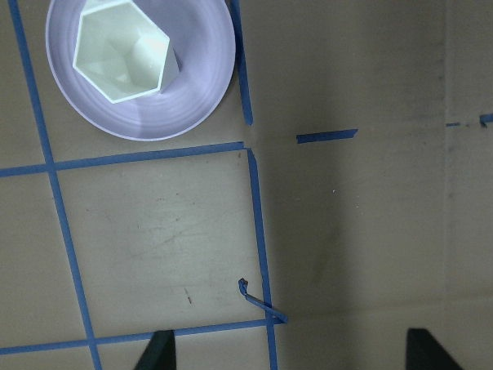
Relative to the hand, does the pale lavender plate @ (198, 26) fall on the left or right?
left
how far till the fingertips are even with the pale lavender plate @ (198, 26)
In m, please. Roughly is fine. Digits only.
0.28
